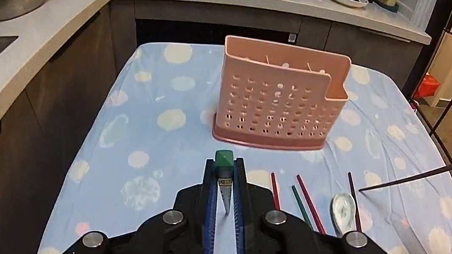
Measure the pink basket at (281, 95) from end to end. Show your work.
Actual span ≈ 15.9 cm
Opposite edges: (273, 148), (290, 45)
Span in the image = √((290 − 273)² + (148 − 45)²) = 104 px
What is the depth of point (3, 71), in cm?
36.8
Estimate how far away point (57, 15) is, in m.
0.575
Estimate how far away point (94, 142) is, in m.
0.358
